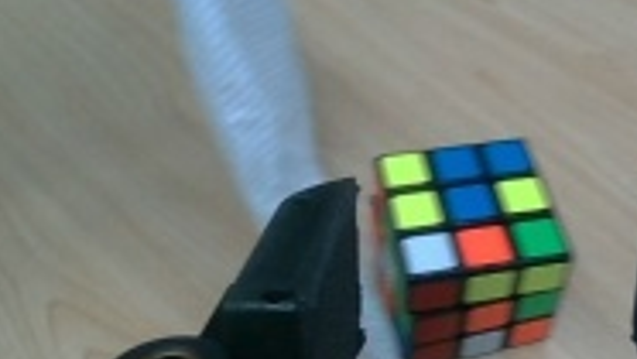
Operator: Please give distance of the spot at (535, 299) from the cube at (467, 247).
(1) 24mm
(2) 12mm
(3) 35mm
(4) 17mm
Robot: 3
Operator: In three-dimensional space, how far apart are the spot at (508, 336) and the spot at (128, 145)?
(1) 869mm
(2) 412mm
(3) 1833mm
(4) 195mm
Robot: 4
Operator: Can you tell how far the spot at (498, 186) is from the camera?
(1) 250mm
(2) 137mm
Robot: 1
